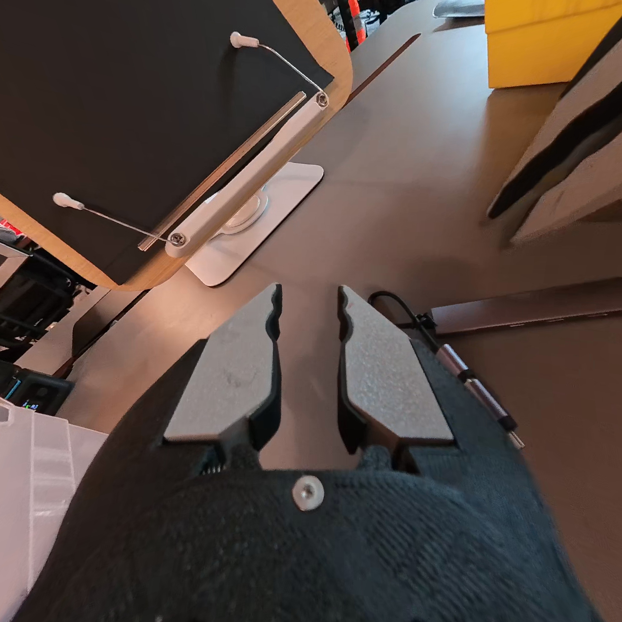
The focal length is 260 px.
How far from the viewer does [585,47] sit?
219 mm

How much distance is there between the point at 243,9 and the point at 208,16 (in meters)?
0.034

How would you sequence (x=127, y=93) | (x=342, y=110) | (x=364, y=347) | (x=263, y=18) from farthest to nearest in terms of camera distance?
(x=342, y=110)
(x=263, y=18)
(x=127, y=93)
(x=364, y=347)

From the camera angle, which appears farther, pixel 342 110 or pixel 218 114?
pixel 342 110

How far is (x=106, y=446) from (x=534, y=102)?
0.401 metres

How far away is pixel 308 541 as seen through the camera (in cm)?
4.4

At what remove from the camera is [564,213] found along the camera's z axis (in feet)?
0.440

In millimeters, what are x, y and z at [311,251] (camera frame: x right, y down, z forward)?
(0, -65, 285)

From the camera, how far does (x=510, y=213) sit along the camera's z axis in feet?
0.668

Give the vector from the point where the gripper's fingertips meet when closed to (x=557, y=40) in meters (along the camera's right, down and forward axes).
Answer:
(0.213, -0.218, 0.073)

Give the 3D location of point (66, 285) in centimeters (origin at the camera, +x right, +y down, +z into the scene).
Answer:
(-170.0, -17.9, 181.3)

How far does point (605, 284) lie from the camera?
6.02 inches

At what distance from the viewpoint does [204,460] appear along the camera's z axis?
5.9 cm

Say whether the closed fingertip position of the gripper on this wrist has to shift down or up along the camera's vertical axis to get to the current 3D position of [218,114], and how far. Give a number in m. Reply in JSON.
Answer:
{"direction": "up", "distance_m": 0.164}

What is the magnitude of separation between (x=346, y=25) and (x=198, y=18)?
2.166ft

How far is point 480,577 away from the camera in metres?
0.040

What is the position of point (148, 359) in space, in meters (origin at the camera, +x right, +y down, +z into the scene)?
(-0.196, 0.058, 0.315)

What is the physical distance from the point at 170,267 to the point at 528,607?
27.3 centimetres

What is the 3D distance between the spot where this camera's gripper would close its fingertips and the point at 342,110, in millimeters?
429

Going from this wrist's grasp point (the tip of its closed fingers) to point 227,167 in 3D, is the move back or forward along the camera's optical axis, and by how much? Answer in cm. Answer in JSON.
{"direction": "forward", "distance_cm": 9.1}

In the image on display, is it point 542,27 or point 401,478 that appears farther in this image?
point 542,27

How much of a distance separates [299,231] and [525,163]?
0.699 feet

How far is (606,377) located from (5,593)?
309 millimetres

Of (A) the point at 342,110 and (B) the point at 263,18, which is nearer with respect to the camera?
(B) the point at 263,18

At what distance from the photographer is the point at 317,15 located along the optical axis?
25.8cm

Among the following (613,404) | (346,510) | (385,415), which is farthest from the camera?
(613,404)

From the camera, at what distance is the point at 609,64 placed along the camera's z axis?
13.0 cm
